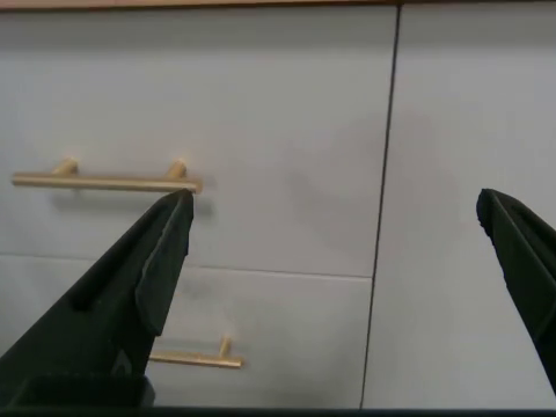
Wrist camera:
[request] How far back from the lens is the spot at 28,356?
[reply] Looks like 69 mm.
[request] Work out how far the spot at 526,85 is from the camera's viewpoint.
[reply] Depth: 238 mm.
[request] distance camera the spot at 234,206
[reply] Maybe 336 mm.
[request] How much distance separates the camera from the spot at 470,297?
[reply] I'd say 379 mm.
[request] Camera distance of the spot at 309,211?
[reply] The camera is 330 mm from the spot at 309,211.
